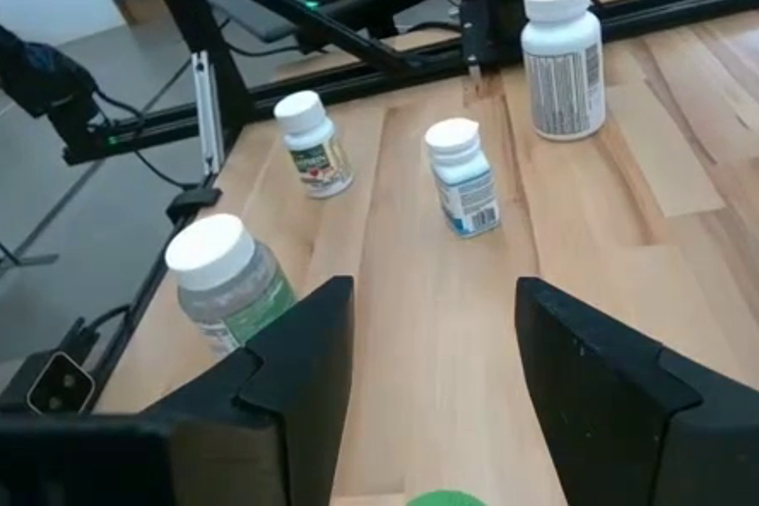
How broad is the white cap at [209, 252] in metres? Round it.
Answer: Close to 0.05 m.
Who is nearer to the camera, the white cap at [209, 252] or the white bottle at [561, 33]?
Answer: Looks like the white cap.
